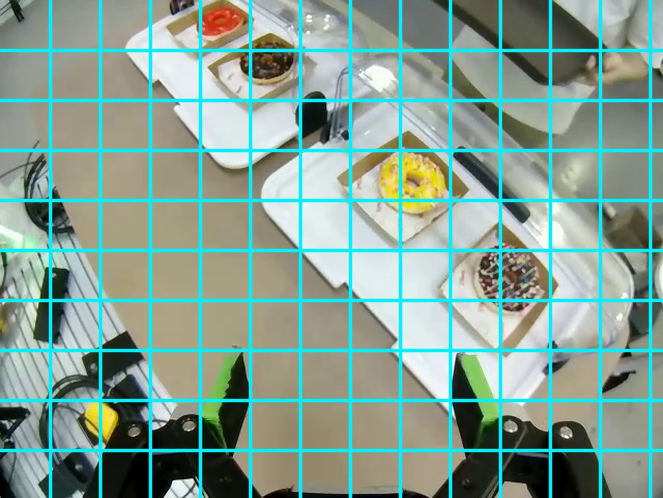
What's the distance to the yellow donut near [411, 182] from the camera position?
20.6 inches.
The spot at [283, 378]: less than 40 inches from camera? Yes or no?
Yes.
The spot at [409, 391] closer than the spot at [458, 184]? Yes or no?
Yes.
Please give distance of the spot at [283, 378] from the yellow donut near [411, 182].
12.6 inches.
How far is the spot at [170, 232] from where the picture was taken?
19.7 inches.
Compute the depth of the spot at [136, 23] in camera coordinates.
25.9 inches.
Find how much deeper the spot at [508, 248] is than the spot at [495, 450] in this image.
15.5 inches.
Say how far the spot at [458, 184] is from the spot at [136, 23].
30.7 inches.
